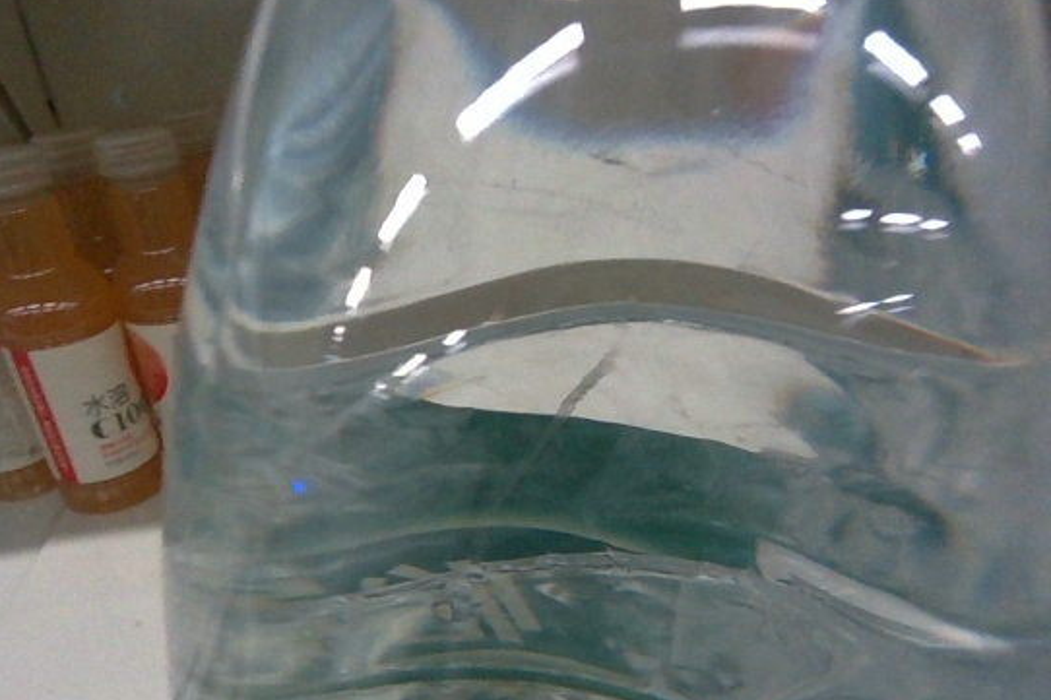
I'm wondering whether the bottle located at (53, 303) is less wide than 2.8 cm. Return a boolean.
false
Length of the bottle located at (53, 303) (centimeters)?
I make the bottle located at (53, 303) about 20 cm.
Quick one: depth of the bottle located at (53, 303) (centimeters)?
The camera is 39 cm from the bottle located at (53, 303).
